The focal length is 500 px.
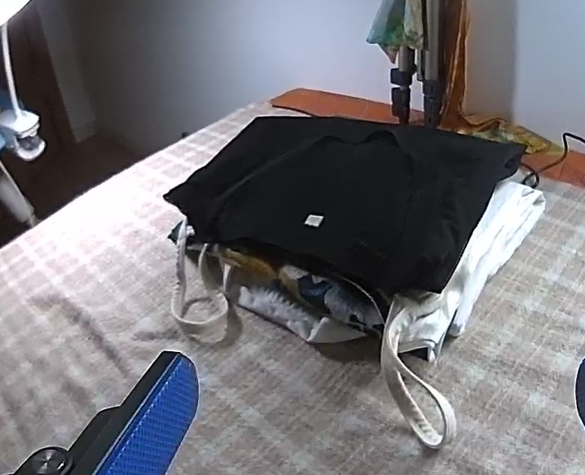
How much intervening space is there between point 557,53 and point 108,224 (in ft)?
1.778

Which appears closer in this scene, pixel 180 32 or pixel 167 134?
pixel 180 32

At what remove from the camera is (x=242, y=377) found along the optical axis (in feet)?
1.125

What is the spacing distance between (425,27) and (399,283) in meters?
0.348

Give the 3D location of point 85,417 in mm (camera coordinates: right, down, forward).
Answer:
(-159, 132, 330)

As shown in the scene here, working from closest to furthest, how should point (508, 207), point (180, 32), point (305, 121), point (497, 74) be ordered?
point (508, 207) < point (305, 121) < point (497, 74) < point (180, 32)

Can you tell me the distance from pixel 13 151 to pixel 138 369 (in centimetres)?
59.4

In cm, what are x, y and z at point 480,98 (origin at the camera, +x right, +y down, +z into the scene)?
(23.0, -17.3, 56.6)

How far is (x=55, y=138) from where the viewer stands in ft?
5.551

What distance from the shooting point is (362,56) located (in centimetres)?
67.8

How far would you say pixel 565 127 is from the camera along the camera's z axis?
0.502m

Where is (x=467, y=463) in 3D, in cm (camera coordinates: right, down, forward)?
(9.7, 13.5, 25.8)

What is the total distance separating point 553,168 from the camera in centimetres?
48.4

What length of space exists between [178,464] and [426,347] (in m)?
0.178

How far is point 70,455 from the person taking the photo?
0.077 meters

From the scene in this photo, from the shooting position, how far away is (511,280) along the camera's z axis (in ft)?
1.204

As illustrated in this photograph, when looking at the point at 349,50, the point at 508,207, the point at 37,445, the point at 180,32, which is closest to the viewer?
the point at 37,445

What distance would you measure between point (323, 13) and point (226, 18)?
26.2 centimetres

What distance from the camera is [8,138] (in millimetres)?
740

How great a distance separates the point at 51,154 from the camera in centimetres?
169.8

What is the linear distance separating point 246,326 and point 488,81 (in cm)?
41.0

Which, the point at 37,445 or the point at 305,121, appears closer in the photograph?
the point at 37,445

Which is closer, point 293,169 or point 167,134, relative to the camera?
point 293,169
